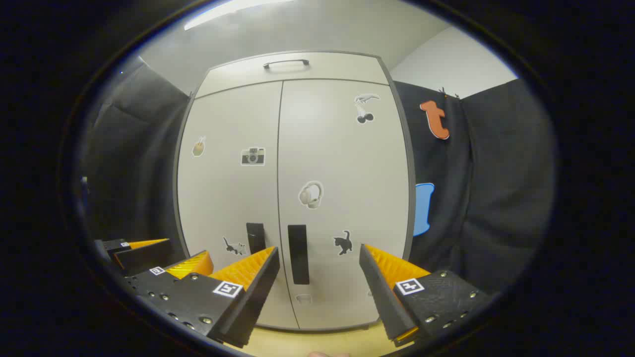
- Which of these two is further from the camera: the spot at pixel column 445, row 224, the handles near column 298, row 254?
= spot at pixel column 445, row 224
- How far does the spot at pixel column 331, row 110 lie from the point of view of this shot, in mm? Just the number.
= 264
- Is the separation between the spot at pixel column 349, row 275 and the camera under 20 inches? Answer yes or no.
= Yes.
